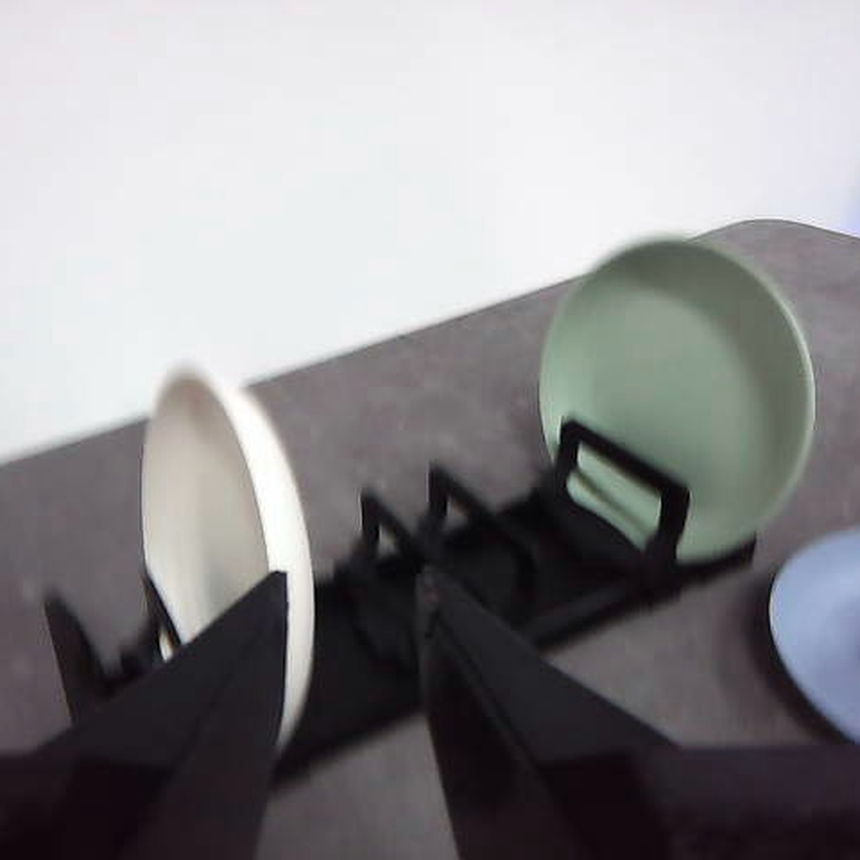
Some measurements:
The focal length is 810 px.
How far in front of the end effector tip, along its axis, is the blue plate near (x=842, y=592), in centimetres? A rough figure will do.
29 cm

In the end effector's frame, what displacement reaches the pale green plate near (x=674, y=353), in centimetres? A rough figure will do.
Right: 20 cm, then down: 6 cm, then forward: 37 cm

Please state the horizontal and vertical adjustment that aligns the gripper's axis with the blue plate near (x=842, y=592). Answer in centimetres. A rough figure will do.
Right: 28 cm, then down: 18 cm

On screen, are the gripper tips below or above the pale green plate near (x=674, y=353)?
Below

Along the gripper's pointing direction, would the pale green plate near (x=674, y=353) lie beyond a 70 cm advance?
No

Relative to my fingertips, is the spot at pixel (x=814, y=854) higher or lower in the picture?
Lower

